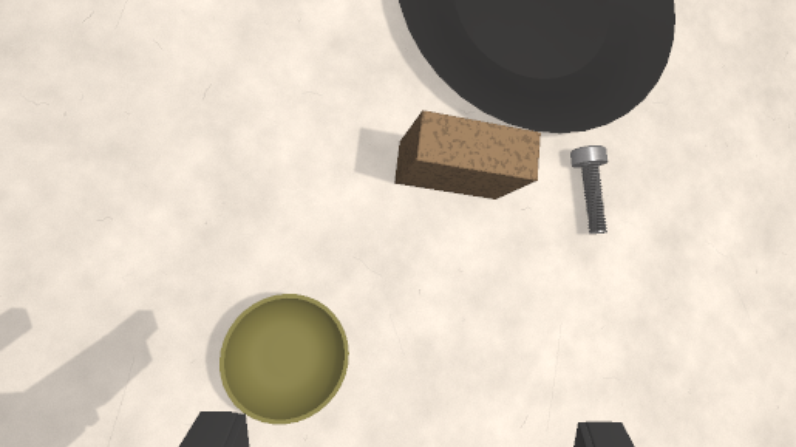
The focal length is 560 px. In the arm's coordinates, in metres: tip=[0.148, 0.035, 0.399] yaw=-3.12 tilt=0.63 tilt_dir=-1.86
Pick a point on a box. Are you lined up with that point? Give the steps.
Box: at (467, 156)
Spot straight below the gripper: (321, 333)
Offset right in the picture ≈ 0.085 m
Offset up in the picture ≈ 0.122 m
Picture right, in the arm's axes = (cos(yaw), sin(yaw)) = (cos(-3.12), sin(-3.12)) = (-1.000, -0.022)
Picture up, in the arm's axes = (-sin(yaw), cos(yaw)) = (0.022, -1.000)
Move = offset right × picture right + offset up × picture up = 0.085 × (-1.000, -0.022) + 0.122 × (0.022, -1.000) = (-0.082, -0.124) m
Goal = tip + move = (0.148, 0.035) + (-0.082, -0.124) = (0.066, -0.089) m
Distance to move = √((-0.082)² + (-0.124)²) = 0.149 m
Lined up (within 0.02 m)? 0.149 ≥ 0.02, so no
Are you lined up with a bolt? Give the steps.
Bolt: at (591, 183)
Spot straight below the gripper: (321, 333)
Offset right in the picture ≈ 0.215 m
Offset up in the picture ≈ 0.126 m
Picture right, in the arm's axes = (cos(yaw), sin(yaw)) = (cos(-3.12), sin(-3.12)) = (-1.000, -0.022)
Picture up, in the arm's axes = (-sin(yaw), cos(yaw)) = (0.022, -1.000)
Move = offset right × picture right + offset up × picture up = 0.215 × (-1.000, -0.022) + 0.126 × (0.022, -1.000) = (-0.212, -0.131) m
Goal = tip + move = (0.148, 0.035) + (-0.212, -0.131) = (-0.064, -0.096) m
Distance to move = √((-0.212)² + (-0.131)²) = 0.249 m
Lined up (within 0.02 m)? 0.249 ≥ 0.02, so no
